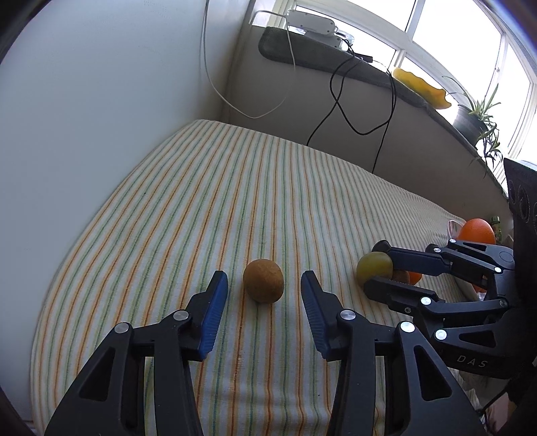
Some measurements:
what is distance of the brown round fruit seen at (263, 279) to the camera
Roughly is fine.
~4 inches.
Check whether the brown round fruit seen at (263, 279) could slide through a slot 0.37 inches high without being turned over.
No.
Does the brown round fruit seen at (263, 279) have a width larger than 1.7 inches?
No.
